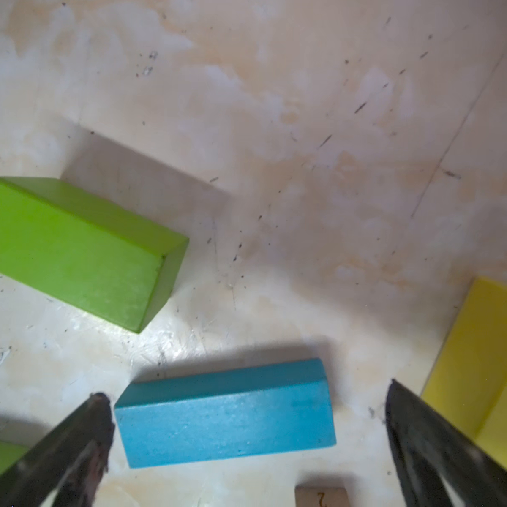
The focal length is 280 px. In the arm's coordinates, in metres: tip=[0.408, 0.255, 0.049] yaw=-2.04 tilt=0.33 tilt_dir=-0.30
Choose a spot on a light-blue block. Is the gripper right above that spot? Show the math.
Light-blue block: at (252, 410)
Going straight down, the gripper lands at: (256, 356)
Error right in the image ~ -0.001 m
Error up in the image ~ -0.015 m
Image right, in the arm's axes = (cos(yaw), sin(yaw)) = (cos(-2.04), sin(-2.04)) = (-0.452, -0.892)
Image up, in the arm's axes = (-sin(yaw), cos(yaw)) = (0.892, -0.452)
Move = error right * image right + error up * image up = -0.001 * (-0.452, -0.892) + (-0.015) * (0.892, -0.452) = (-0.013, 0.008) m
New position = tip + move = (0.408, 0.255) + (-0.013, 0.008) = (0.395, 0.263) m
Distance to move = sqrt((-0.013)**2 + 0.008**2) = 0.015 m
Lined up (within 0.02 m)? 0.015 < 0.02, so yes
